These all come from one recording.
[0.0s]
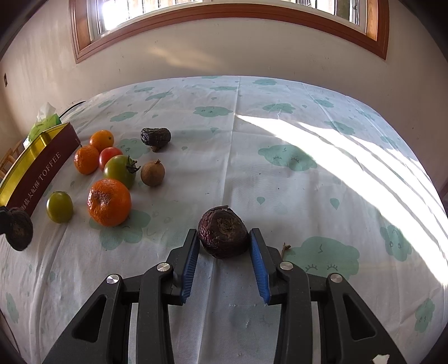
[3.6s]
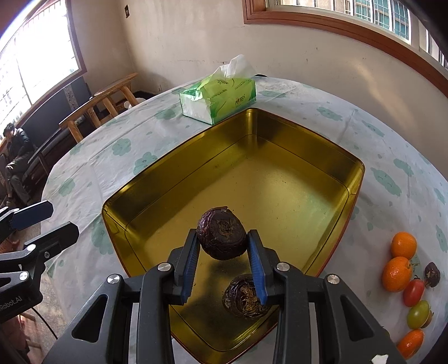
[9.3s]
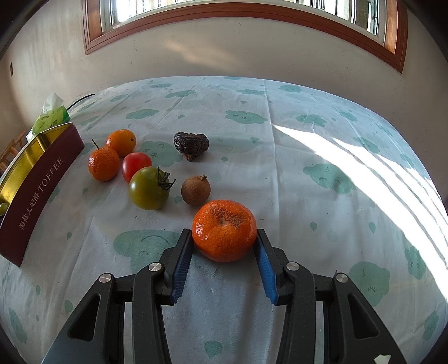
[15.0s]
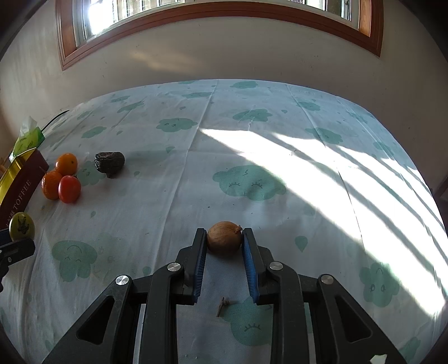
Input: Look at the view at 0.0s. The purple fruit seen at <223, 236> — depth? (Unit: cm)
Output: 10.6 cm.
